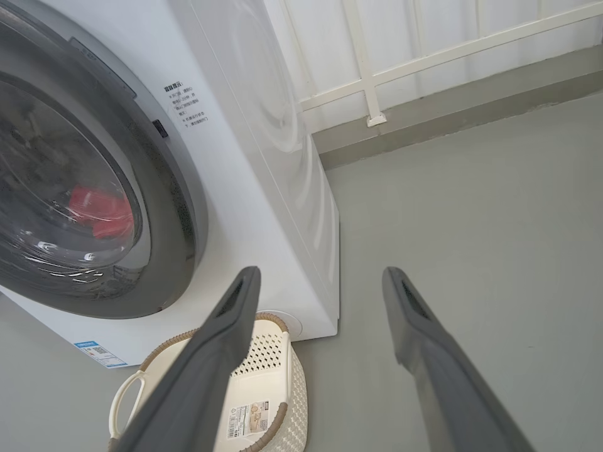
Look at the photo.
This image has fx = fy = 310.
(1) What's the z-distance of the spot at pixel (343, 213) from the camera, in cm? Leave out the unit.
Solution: 100.3
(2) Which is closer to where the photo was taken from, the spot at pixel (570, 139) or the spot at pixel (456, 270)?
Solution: spot at pixel (456, 270)
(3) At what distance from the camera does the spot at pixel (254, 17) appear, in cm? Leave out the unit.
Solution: 60.1
